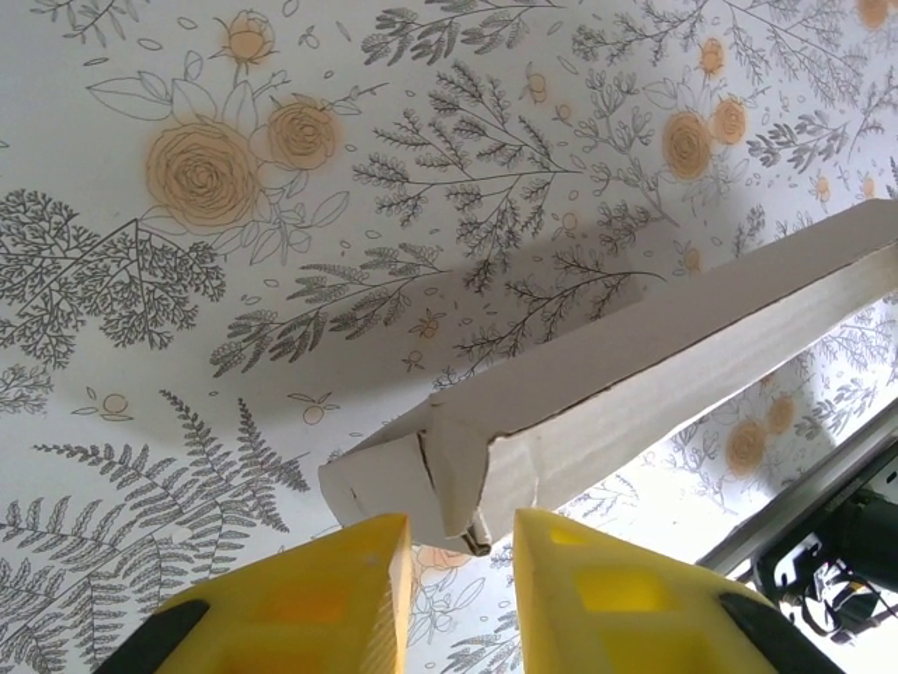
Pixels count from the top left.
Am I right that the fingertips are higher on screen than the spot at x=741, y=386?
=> no
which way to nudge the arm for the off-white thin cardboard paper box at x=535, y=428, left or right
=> right
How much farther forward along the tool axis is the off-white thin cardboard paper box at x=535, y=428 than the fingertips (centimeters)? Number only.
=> 3.3
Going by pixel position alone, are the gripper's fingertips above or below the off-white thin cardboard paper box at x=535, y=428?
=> below
